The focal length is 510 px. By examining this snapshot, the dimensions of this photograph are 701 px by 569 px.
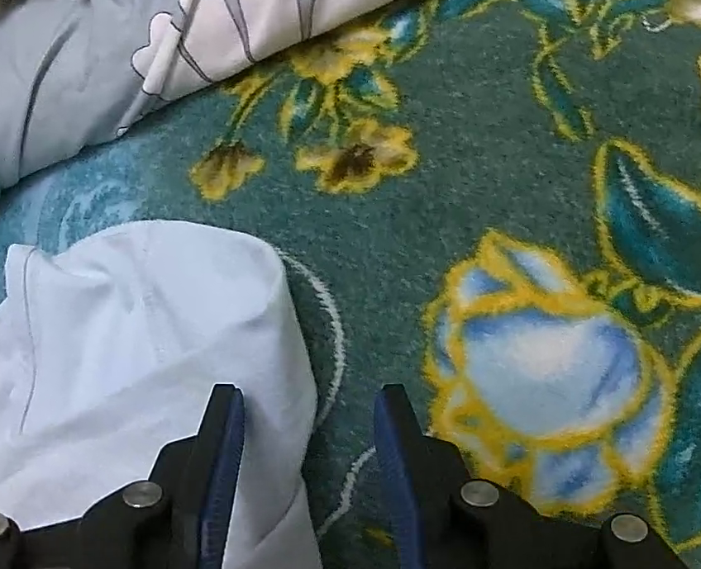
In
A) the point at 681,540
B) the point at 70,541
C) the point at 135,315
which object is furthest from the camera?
the point at 135,315

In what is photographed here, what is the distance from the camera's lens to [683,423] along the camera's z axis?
0.12 meters

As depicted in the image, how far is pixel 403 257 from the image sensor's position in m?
0.16

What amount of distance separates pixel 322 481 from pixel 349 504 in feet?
0.04

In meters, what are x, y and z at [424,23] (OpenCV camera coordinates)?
(0.030, -0.100, 0.177)

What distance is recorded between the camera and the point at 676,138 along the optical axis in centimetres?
13.7

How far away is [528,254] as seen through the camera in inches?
5.83

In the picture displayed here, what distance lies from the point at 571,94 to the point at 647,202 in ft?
0.15

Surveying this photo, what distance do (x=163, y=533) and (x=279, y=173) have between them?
0.14 metres

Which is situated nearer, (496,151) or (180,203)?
(496,151)

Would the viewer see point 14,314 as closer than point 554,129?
No

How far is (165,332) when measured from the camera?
0.554ft

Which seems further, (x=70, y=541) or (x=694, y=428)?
(x=694, y=428)

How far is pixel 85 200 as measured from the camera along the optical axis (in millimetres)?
216

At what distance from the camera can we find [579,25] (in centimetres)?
15.6

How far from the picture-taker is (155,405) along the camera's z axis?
0.16m

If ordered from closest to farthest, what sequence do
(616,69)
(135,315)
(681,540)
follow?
(681,540) < (616,69) < (135,315)

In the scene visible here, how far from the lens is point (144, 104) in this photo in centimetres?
20.0

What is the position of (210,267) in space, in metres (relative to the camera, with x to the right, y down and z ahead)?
(-0.048, -0.006, 0.170)

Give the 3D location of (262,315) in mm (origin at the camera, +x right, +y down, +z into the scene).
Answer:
(-26, 9, 150)

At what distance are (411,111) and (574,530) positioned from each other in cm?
14.2

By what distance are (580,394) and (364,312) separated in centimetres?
7.2

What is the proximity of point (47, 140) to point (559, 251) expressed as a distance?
22.9 cm
